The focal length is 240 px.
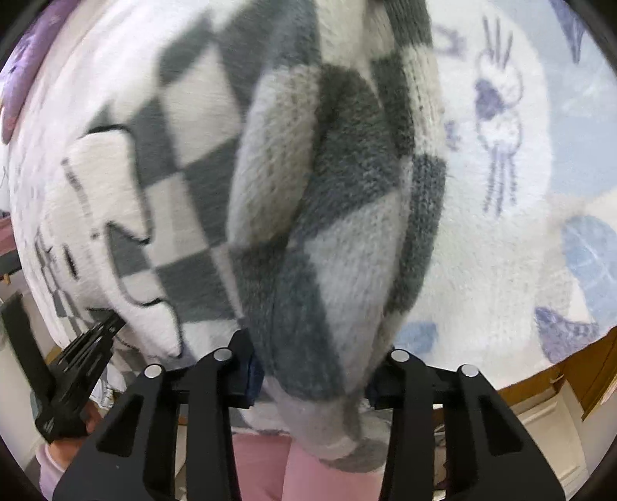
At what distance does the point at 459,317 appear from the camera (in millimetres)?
100

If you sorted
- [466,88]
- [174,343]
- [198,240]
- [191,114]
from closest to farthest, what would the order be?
[466,88], [191,114], [198,240], [174,343]

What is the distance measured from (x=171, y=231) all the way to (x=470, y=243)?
0.471ft

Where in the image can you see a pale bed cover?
[498,115]

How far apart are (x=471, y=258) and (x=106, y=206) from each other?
20.4 cm

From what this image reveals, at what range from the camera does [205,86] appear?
8.0 centimetres

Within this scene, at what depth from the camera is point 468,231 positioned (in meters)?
0.09

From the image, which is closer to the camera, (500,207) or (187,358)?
(500,207)

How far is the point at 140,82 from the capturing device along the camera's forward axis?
0.08 meters

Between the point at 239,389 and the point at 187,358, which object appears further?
the point at 187,358

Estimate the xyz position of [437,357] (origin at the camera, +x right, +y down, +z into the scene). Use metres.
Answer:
(0.072, 0.060, 0.110)

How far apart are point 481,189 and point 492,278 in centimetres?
4.4

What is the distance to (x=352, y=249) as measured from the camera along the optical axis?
0.06 meters

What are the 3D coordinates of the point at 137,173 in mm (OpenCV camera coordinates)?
(-93, -42, 100)

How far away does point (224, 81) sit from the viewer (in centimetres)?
7.8

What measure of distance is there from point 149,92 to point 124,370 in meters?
0.19

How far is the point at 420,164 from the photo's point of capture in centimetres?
6.6

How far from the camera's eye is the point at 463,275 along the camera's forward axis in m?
0.09
